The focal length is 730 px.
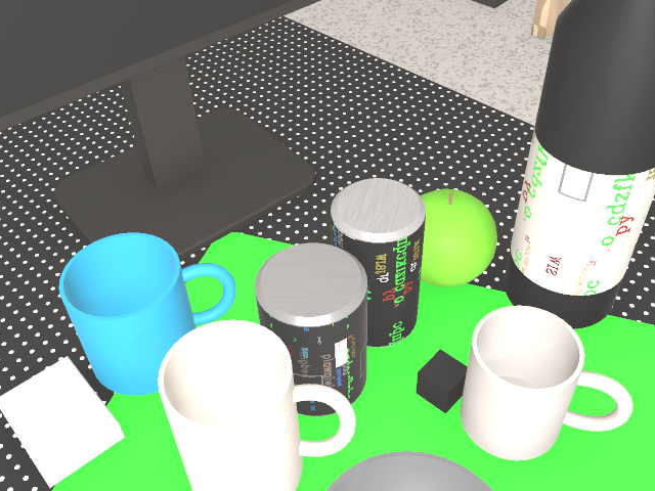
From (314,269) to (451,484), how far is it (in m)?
0.160

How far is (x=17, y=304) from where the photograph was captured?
61.4 cm

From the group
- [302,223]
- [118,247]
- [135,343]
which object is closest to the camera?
[135,343]

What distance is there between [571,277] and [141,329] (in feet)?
1.018

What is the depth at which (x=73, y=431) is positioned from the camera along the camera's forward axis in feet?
1.635

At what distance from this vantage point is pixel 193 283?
2.044 feet

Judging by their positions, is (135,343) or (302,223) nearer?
(135,343)

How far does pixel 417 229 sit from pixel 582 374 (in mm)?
139

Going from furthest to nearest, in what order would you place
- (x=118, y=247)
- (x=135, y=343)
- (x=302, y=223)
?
(x=302, y=223), (x=118, y=247), (x=135, y=343)

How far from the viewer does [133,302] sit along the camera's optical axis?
1.933 ft

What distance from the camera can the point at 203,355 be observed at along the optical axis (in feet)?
1.510

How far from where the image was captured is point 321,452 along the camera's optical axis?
1.552 feet

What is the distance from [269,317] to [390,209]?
0.114m

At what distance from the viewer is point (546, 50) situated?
2.112 m

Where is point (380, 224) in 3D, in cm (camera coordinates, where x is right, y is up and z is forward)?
(3.5, 1.4, 49.0)

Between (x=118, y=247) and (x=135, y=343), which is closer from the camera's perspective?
(x=135, y=343)

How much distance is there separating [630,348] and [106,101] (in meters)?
0.609

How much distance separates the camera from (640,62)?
41.3 cm

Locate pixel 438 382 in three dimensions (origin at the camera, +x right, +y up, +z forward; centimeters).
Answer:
(7.8, -9.6, 51.2)

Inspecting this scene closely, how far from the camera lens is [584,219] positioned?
0.496 metres

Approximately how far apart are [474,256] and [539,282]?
0.052 metres

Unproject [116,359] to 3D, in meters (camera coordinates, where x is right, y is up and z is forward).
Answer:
(-0.150, -0.081, 0.512)
